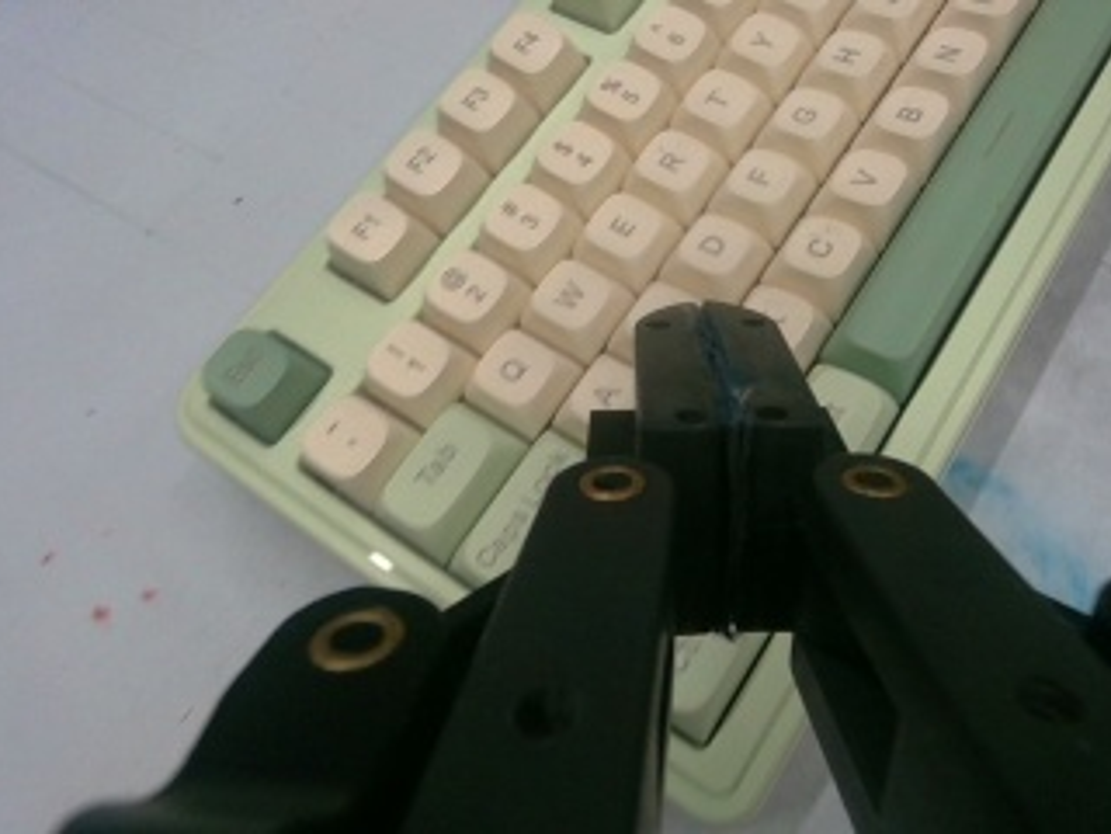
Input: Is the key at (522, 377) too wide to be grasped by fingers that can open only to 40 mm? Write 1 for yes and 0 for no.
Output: 0
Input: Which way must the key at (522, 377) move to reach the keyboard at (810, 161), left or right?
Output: right
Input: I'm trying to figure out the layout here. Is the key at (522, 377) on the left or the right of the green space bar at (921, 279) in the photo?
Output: left
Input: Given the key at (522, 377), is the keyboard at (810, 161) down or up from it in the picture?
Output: up
